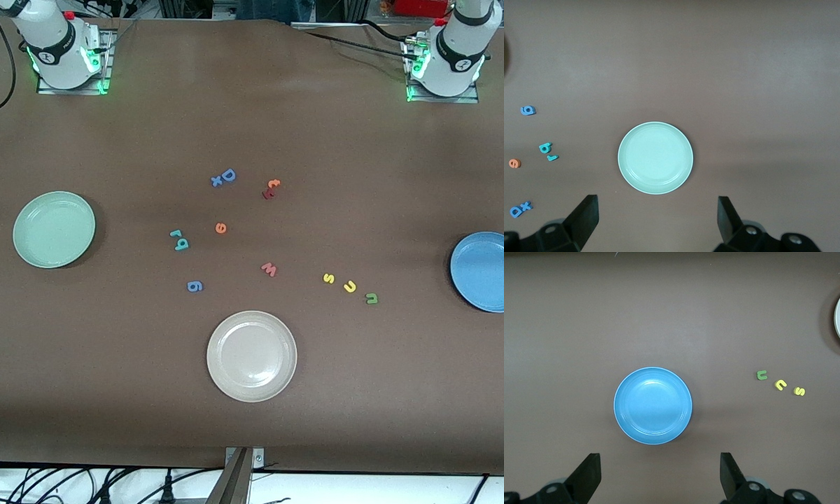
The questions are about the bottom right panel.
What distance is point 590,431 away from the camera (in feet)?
1.779

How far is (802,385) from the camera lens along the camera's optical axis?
1.737ft

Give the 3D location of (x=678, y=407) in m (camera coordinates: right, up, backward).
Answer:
(0.013, -0.069, -0.528)

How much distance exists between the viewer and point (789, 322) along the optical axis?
523mm

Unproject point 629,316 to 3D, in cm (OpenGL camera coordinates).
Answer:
(-11.6, 16.5, -52.8)

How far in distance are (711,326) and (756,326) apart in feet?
0.388

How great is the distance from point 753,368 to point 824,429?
0.817 feet

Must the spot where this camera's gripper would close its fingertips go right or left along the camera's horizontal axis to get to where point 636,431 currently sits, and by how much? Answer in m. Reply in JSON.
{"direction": "left", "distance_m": 0.085}

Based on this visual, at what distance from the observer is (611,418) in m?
0.540

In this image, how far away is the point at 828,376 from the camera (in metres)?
0.527

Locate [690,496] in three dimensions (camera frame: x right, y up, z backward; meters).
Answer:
(0.046, -0.314, -0.545)

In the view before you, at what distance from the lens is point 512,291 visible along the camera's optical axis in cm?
53.0

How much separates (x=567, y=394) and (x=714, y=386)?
1.284 ft

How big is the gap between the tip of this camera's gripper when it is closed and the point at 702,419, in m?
0.384

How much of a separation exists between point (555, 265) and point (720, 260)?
428 millimetres

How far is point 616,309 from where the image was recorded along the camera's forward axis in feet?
1.732

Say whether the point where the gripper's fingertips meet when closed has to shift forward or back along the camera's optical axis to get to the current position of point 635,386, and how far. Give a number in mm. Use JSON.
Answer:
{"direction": "forward", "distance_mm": 362}

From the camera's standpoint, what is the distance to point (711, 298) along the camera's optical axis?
1.717 feet

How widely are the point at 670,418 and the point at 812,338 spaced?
0.423 meters

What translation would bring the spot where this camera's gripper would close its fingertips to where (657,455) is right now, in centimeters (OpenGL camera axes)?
(-3.4, -13.8, -37.8)

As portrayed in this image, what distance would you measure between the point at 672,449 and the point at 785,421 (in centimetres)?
30.8

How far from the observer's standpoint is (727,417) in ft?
1.756
